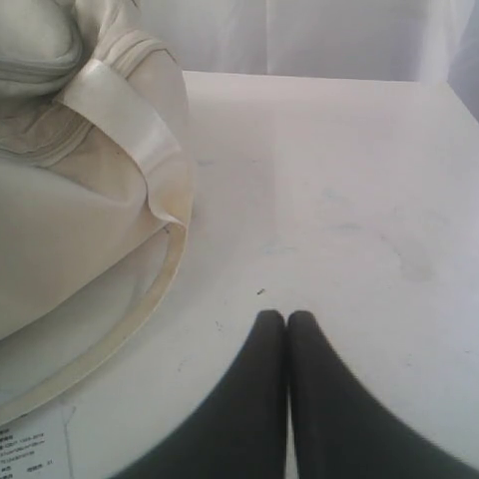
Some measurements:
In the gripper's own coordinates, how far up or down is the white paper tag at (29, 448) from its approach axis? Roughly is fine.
Move 0.13 meters down.

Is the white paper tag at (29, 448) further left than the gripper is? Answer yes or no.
yes

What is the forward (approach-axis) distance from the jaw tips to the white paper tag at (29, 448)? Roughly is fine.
It's 0.10 meters.

